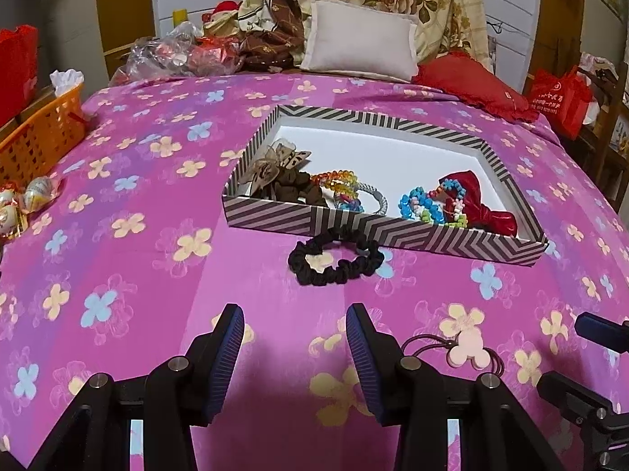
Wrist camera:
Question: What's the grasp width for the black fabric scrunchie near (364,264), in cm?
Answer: 4.5 centimetres.

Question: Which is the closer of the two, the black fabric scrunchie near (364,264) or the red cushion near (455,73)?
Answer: The black fabric scrunchie.

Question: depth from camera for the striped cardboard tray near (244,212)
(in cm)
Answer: 23.4 centimetres.

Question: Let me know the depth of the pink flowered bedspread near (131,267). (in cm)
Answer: 22.0 centimetres.

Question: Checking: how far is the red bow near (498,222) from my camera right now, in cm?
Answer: 23.4 centimetres.

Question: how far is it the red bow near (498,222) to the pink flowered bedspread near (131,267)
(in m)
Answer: 0.363 metres.

